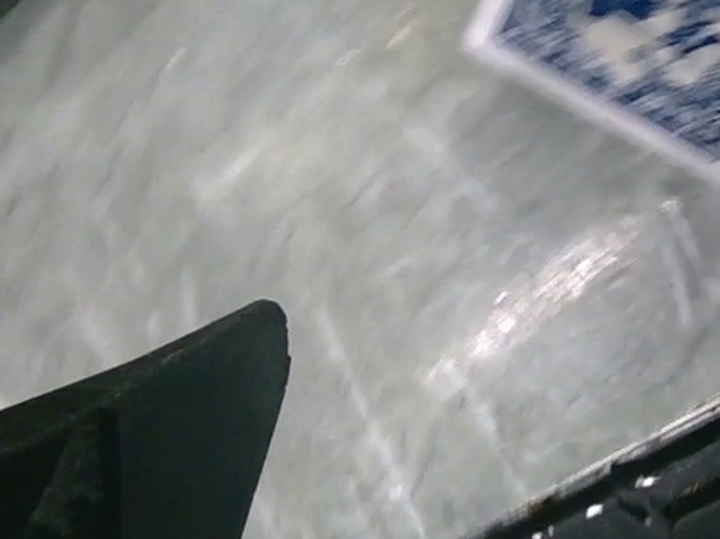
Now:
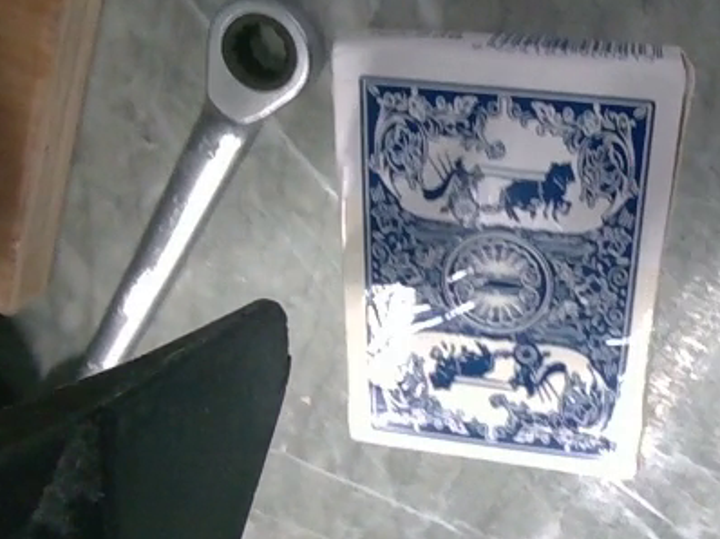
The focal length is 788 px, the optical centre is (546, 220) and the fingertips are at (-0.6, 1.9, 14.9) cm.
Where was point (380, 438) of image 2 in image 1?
[497, 54]
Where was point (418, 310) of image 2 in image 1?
out of view
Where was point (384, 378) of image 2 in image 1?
out of view
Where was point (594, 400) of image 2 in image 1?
out of view
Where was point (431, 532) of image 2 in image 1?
[462, 202]
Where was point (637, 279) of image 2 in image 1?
out of view
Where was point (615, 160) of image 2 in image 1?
out of view
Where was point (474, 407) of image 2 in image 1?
[611, 53]
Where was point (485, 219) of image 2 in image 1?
out of view
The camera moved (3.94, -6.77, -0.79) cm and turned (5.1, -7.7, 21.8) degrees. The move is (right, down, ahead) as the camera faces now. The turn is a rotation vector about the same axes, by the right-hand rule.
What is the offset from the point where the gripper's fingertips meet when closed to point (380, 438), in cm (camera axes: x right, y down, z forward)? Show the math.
Same point in image 1: (497, 54)
Lens distortion: small
Without the rotation = (497, 54) rotated by (-5.1, 7.7, -21.8) degrees = (556, 135)
Parallax in y = 135 - 438 = -303 px
Pixels from centre = 135 - 220 = -85 px
Depth = (focal length * move down - pixels from centre * move ahead) / parallax = (788 * (-6.77) - (-85) * (-0.79)) / (-303) = (-5334.76 - 67.15) / (-303) = -5401.91 / (-303) = 17.8 cm
Right of the camera = (x - centre x) * depth / focal length = (380 - 546) * 17.8 / 788 = -3.7 cm
Down from the camera = (y - centre y) * depth / focal length = (438 - 220) * 17.8 / 788 = 4.9 cm
From the fingertips = (right, down, depth) - fingertips = (-3.7, 4.9, 17.8) - (-0.6, 1.9, 14.9) = (-3.1, 3.0, 2.9) cm
Between the fingers? no
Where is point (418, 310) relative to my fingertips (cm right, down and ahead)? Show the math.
Same point in image 1: out of view, so can't triangulate
Depth by eye ≈ 16.3 cm
Right of the camera = (x - centre x) * depth / focal length = (418 - 546) * 16.3 / 788 = -2.6 cm
Down from the camera = (y - centre y) * depth / focal length = (310 - 220) * 16.3 / 788 = 1.9 cm
From the fingertips = (right, down, depth) - fingertips = (-2.6, 1.9, 16.3) - (-0.6, 1.9, 14.9) = (-2.0, 0.0, 1.4) cm
Between the fingers? maybe
